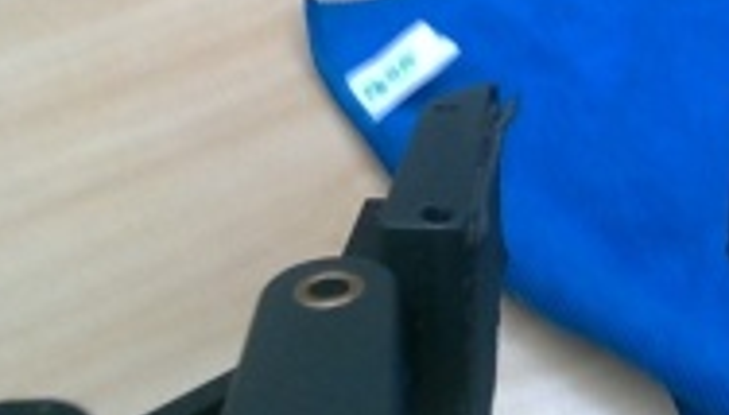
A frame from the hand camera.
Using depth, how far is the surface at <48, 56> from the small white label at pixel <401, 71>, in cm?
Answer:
Around 11.5 cm, point to point.
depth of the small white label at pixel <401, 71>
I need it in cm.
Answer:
27.1 cm or so.
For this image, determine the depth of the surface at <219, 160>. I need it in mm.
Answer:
Its depth is about 267 mm.
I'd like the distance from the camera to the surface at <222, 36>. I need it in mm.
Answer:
I'd estimate 295 mm.
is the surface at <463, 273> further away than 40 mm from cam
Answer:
Yes
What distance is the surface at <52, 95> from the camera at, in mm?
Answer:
Roughly 286 mm.
